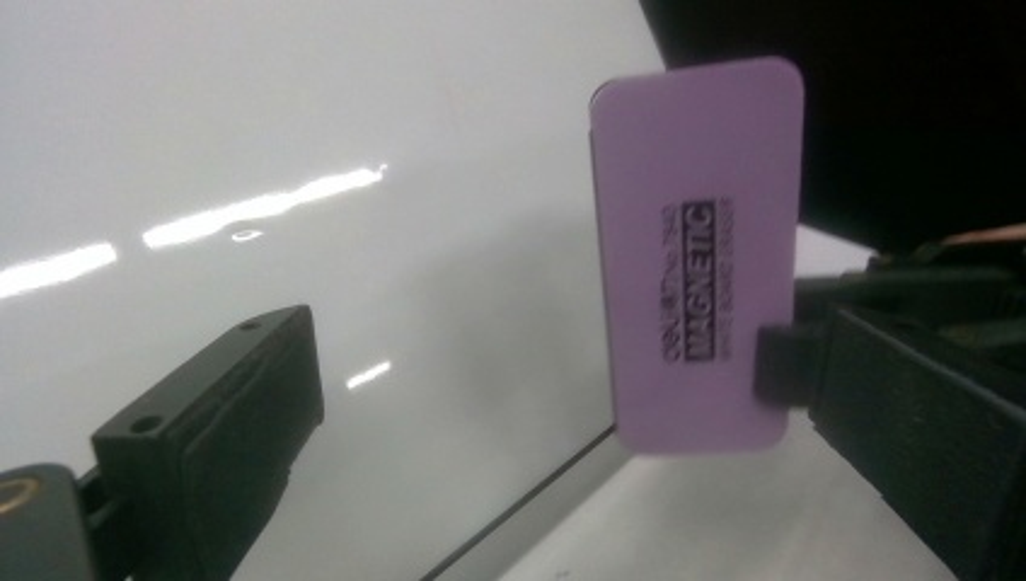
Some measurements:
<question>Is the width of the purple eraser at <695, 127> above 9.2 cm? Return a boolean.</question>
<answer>False</answer>
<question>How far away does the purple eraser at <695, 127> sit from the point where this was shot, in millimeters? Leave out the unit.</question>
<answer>127</answer>
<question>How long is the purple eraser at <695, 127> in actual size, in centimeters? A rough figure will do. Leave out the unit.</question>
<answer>10</answer>
